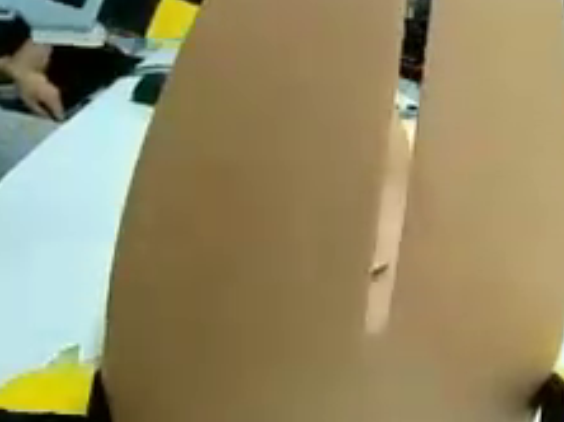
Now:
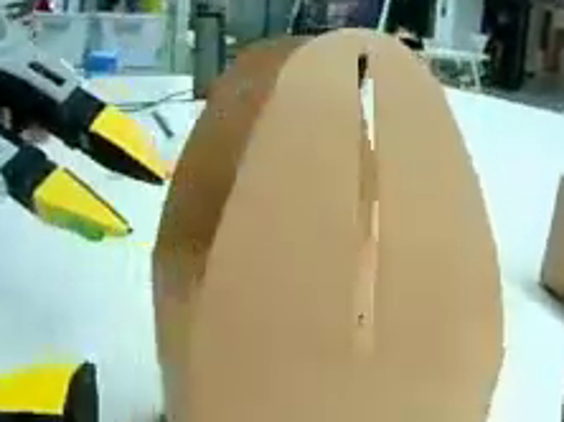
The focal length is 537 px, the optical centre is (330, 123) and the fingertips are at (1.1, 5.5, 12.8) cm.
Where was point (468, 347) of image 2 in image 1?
[529, 306]
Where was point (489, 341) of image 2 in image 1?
[556, 302]
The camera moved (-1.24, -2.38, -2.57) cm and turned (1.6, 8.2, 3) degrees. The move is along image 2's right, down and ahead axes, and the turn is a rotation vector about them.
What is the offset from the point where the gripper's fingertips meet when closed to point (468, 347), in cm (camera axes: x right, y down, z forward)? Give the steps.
Same point in image 1: (529, 306)
Lens distortion: too large to triangulate
Estimated depth ≈ 13.7 cm
Right of the camera ≈ 3.9 cm
Down from the camera ≈ 6.2 cm
Offset = (right, down, depth) - fingertips = (3.9, 6.2, 13.7) - (1.1, 5.5, 12.8) = (2.8, 0.7, 0.9) cm
Between the fingers? maybe
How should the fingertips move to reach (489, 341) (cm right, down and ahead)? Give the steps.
Same point in image 1: (556, 302)
Lens distortion: too large to triangulate
Estimated depth ≈ 14.0 cm
Right of the camera ≈ 4.6 cm
Down from the camera ≈ 6.3 cm
Offset = (right, down, depth) - fingertips = (4.6, 6.3, 14.0) - (1.1, 5.5, 12.8) = (3.5, 0.8, 1.2) cm
Between the fingers? maybe
